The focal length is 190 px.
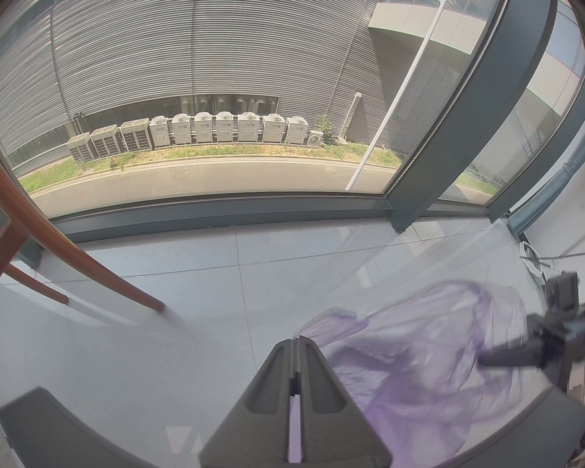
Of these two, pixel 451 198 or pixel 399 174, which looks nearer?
pixel 399 174

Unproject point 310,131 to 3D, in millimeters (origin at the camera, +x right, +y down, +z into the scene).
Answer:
(50, -288, 486)

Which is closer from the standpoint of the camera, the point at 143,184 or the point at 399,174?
the point at 143,184

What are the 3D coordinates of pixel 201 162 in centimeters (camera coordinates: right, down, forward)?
(-25.6, -20.6, 47.9)

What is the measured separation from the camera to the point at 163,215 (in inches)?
18.44

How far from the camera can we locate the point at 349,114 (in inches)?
18.13

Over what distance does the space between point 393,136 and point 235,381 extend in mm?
837

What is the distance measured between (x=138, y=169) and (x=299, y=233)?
0.53 m

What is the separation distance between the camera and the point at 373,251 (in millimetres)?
627

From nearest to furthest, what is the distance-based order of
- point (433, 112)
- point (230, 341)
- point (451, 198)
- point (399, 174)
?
point (230, 341)
point (433, 112)
point (399, 174)
point (451, 198)

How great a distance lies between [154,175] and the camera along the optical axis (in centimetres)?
44.9

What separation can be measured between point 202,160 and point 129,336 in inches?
19.71

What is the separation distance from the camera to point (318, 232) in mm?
618

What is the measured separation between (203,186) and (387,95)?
0.60 meters

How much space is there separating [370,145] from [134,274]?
81.3 centimetres

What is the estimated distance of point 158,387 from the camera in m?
0.27

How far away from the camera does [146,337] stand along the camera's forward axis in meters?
0.33

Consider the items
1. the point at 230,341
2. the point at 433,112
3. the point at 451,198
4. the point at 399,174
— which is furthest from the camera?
the point at 451,198

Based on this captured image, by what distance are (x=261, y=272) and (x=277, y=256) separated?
2.71 inches

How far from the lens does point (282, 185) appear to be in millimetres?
618

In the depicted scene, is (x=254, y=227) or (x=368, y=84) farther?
(x=254, y=227)

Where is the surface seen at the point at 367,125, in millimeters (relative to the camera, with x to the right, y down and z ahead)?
(227, -331, 499)

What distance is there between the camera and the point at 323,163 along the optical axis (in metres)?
0.60
